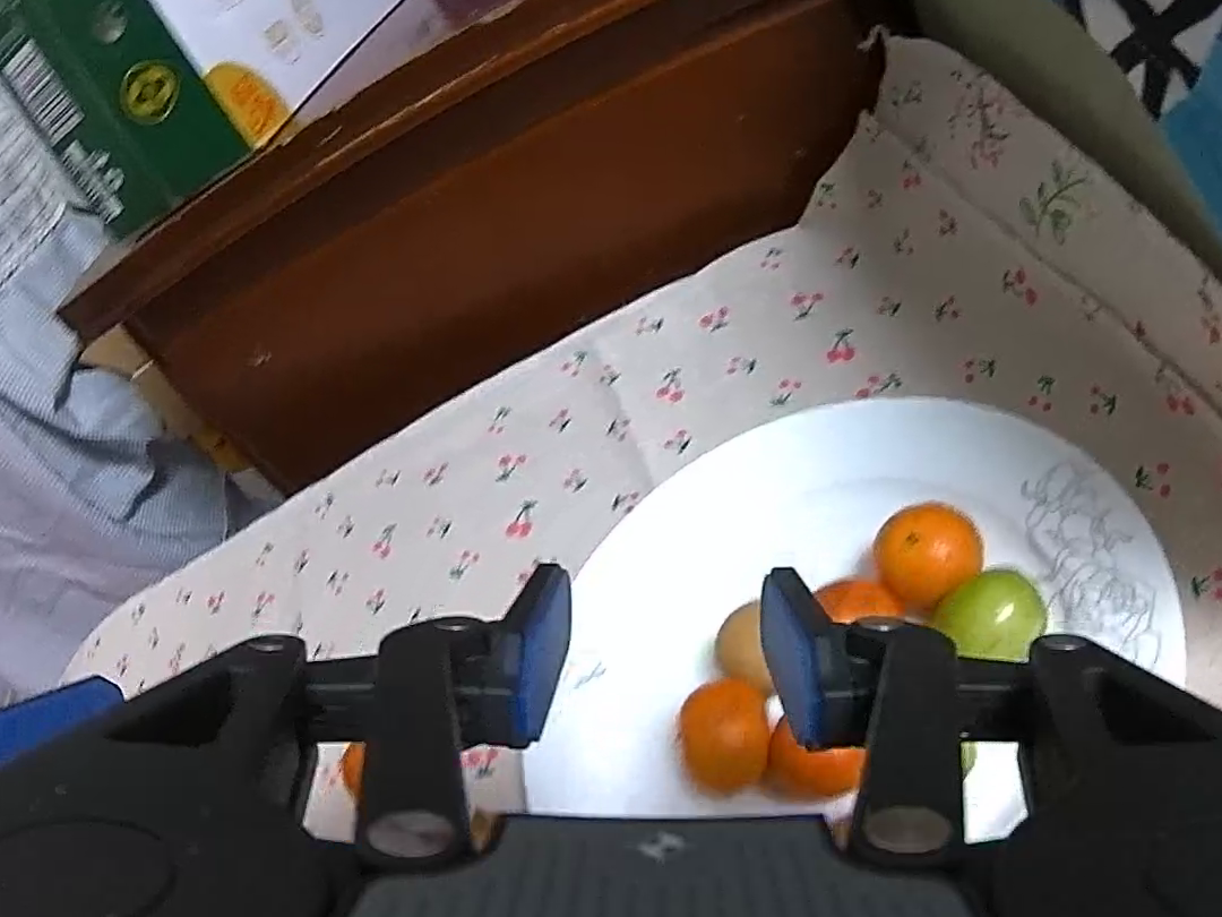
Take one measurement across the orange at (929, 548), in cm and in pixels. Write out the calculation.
Real size ≈ 3.3 cm
Edges: (881, 587), (969, 517)
Size in the image = √((969 − 881)² + (587 − 517)²) = 112 px
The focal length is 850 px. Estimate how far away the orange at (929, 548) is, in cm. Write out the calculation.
Depth = focal length × real size ÷ size in the image = 850 × 3.3 ÷ 112 = 25.0 cm
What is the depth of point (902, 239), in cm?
35.4
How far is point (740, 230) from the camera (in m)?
0.431
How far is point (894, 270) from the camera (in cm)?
35.9
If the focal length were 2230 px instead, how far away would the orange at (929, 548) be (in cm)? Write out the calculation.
Depth = focal length × real size ÷ size in the image = 2230 × 3.3 ÷ 112 = 65.7 cm
